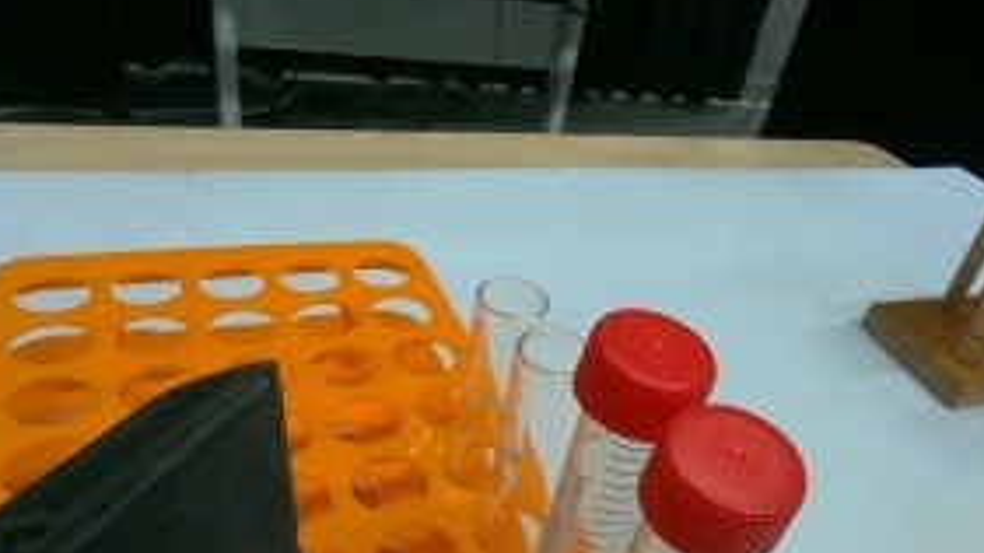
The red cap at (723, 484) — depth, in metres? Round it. Around 0.09 metres.
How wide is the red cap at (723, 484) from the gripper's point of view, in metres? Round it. Maybe 0.02 metres.
